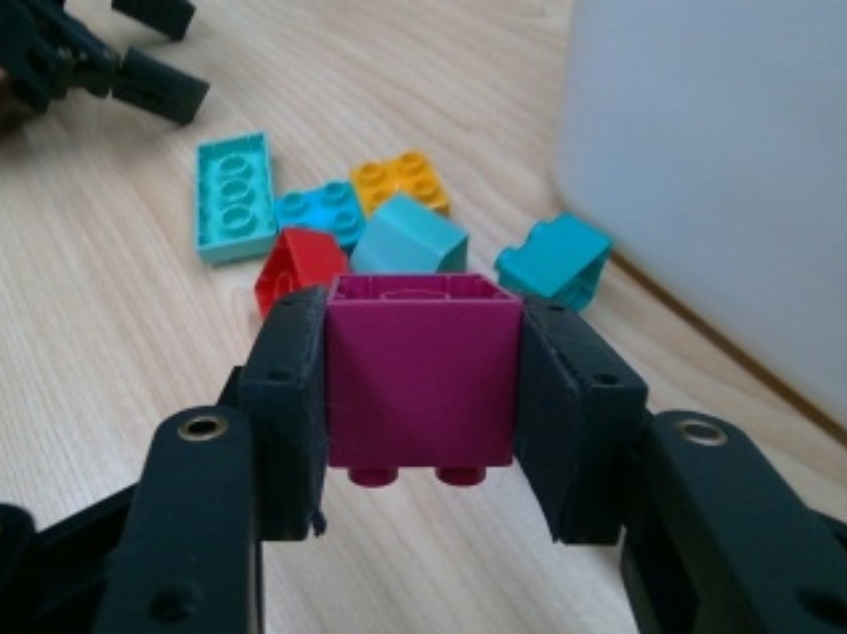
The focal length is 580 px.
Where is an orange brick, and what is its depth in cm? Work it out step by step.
Position in the image: (402, 181)
Edge pixels: (351, 183), (439, 183)
Size in the image = 439 - 351 = 88 px
Real size ≈ 3.4 cm
Depth = focal length × real size / size in the image = 580 × 3.4 / 88 = 22.4 cm
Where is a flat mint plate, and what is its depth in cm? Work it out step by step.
Position in the image: (234, 194)
Edge pixels: (194, 202), (275, 195)
Size in the image = √((275 - 194)² + (202 - 195)²) = 81 px
Real size ≈ 3.4 cm
Depth = focal length × real size / size in the image = 580 × 3.4 / 81 = 24.3 cm
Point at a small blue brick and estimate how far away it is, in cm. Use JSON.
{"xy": [319, 208], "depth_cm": 21.7}
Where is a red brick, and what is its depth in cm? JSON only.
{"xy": [298, 266], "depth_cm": 18.0}
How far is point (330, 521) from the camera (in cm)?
16.9
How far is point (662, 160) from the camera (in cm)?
16.3
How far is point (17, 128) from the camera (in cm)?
30.4
